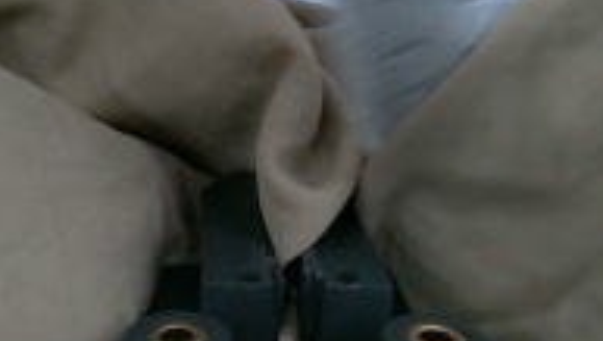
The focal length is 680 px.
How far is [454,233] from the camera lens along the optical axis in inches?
4.03

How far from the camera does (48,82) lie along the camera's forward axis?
0.111 meters

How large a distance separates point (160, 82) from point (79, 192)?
20 mm

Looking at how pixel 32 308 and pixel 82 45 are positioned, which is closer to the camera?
pixel 32 308

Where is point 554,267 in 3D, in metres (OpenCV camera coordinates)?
(0.035, 0.014, 0.099)

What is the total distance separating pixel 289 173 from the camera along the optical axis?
0.315ft

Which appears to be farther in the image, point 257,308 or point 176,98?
point 176,98

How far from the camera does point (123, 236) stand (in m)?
0.094

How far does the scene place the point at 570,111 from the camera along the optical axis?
0.098m

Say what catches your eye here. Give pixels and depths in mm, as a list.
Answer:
- tan cloth (298, 145): 98 mm

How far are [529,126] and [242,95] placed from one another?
0.132ft

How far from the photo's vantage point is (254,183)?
10.7 cm

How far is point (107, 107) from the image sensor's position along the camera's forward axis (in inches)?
4.18

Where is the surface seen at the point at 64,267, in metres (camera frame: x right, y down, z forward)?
(-0.032, 0.013, 0.087)

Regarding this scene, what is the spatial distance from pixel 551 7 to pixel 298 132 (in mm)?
38

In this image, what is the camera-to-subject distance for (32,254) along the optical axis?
3.39 inches

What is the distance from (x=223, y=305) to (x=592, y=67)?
6.0 cm
